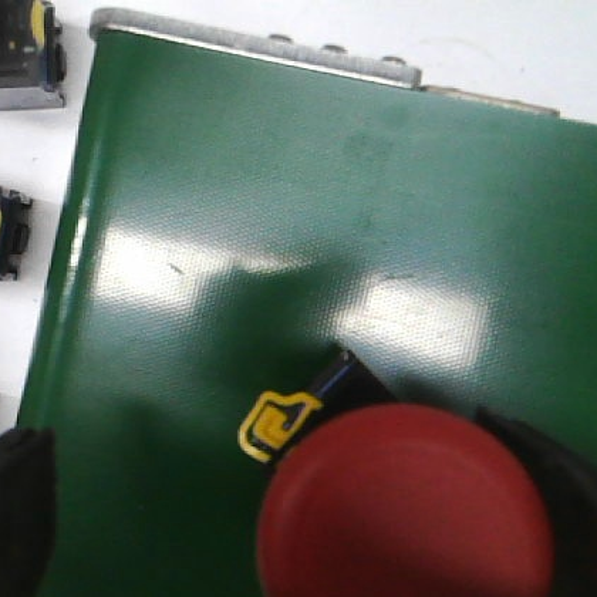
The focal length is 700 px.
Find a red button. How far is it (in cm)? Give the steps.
Location: (407, 546)
Edges: (259, 543), (552, 543)
Size in the image = 552 - 259 = 293 px
Physical size ≈ 3.8 cm
Depth = focal length · physical size / size in the image = 700 · 3.8 / 293 = 9.1 cm
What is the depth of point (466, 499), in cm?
9.0
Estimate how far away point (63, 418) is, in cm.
16.7
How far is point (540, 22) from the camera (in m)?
0.231
